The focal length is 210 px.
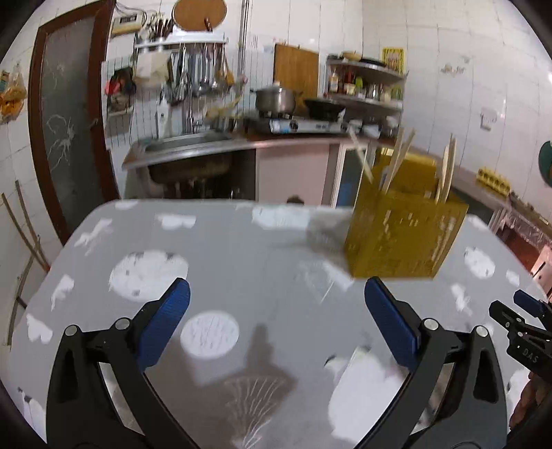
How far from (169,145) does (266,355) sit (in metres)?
1.034

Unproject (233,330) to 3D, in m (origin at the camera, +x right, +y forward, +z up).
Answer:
(-0.044, 0.197, -0.115)

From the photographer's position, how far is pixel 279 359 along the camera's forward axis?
17.4cm

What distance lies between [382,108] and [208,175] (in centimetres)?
171.0

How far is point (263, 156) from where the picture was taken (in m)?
1.041

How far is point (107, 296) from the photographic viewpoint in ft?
0.643

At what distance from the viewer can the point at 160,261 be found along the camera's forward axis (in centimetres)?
26.7

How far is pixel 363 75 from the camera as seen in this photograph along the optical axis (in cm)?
150.8

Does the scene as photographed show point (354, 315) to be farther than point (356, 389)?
Yes

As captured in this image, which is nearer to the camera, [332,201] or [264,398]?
[264,398]

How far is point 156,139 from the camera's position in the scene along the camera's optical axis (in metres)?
1.066

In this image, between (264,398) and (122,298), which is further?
(122,298)

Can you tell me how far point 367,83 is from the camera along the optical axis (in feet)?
5.112

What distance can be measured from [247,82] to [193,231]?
137.4 cm

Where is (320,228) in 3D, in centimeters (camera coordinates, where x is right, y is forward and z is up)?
(7.6, 36.0, -1.5)

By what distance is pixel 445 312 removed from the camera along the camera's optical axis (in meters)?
0.206

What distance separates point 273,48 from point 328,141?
887 mm
